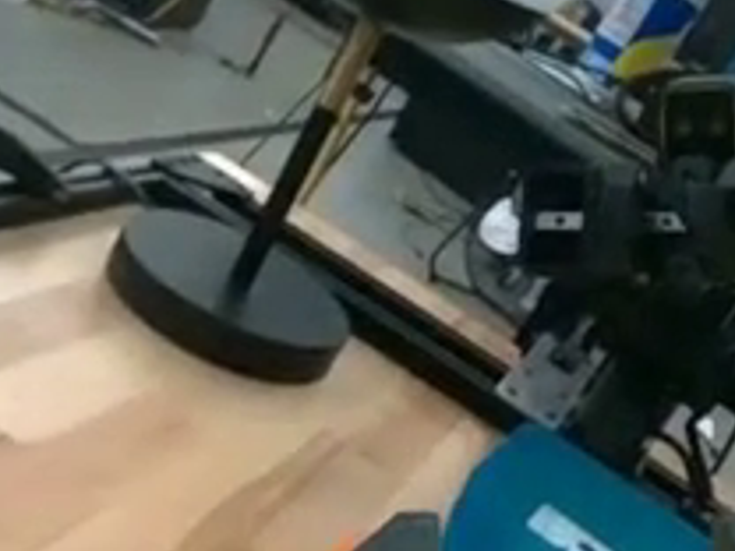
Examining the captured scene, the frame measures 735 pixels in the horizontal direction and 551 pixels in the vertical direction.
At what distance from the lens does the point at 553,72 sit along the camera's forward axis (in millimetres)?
1260

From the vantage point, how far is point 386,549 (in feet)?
0.31

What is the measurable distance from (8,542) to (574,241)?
32.3 centimetres

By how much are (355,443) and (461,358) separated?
164 millimetres

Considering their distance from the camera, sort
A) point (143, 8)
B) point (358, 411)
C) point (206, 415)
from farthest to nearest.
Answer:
1. point (143, 8)
2. point (358, 411)
3. point (206, 415)

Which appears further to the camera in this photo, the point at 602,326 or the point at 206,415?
the point at 602,326

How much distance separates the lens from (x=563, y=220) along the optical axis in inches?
23.89

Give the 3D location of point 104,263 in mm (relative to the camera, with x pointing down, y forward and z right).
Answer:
(-6, 655, -144)

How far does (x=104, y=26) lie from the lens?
386.6 cm

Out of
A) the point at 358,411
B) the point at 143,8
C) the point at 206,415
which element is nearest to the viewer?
the point at 206,415

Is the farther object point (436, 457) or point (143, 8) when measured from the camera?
point (143, 8)

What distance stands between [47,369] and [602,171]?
29.4 cm

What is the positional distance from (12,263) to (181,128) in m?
2.79

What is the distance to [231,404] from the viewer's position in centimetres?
57.9

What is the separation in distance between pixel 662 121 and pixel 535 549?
0.23 metres

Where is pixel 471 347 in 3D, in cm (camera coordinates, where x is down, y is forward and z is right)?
(4.9, 75.5, 7.0)

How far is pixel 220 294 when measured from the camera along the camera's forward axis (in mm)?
626

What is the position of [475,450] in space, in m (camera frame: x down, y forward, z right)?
(0.103, 0.665, 0.064)

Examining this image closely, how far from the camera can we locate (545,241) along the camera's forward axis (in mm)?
608

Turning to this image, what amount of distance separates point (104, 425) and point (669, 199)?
0.30 m

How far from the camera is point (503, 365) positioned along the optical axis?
75.4cm

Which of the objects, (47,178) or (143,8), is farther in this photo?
(143,8)

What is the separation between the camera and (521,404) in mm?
712
